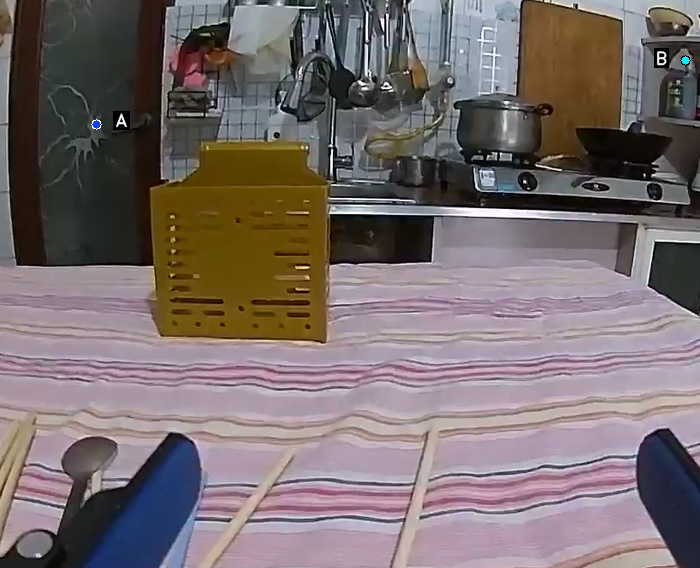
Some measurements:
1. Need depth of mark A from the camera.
1.65 metres
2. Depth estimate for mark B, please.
1.54 metres
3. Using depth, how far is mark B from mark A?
2.14 metres
